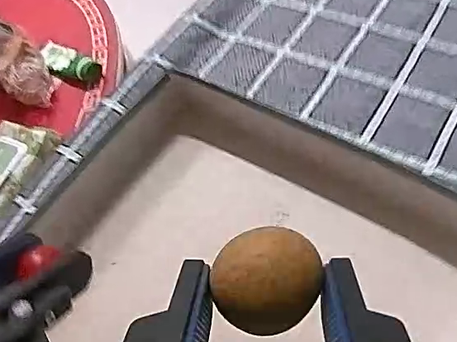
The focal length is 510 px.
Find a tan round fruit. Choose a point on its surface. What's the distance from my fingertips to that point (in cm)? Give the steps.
Where the fingertips would meet: pixel (268, 289), depth ≈ 12.9 cm
Tan round fruit: pixel (264, 279), depth ≈ 11.1 cm
Forward = object depth − fingertip depth = 11.1 − 12.9 = -1.8 cm
Right of the fingertips ≈ -0.1 cm
Down from the fingertips ≈ -0.8 cm
Straight-line distance = √(forward² + right² + down²) = √((-1.8)² + (-0.1)² + (-0.8)²) = 2.0 cm
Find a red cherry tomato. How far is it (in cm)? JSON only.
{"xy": [39, 257], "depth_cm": 19.3}
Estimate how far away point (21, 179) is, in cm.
51.0
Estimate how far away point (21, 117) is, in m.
0.64
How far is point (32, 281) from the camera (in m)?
0.17
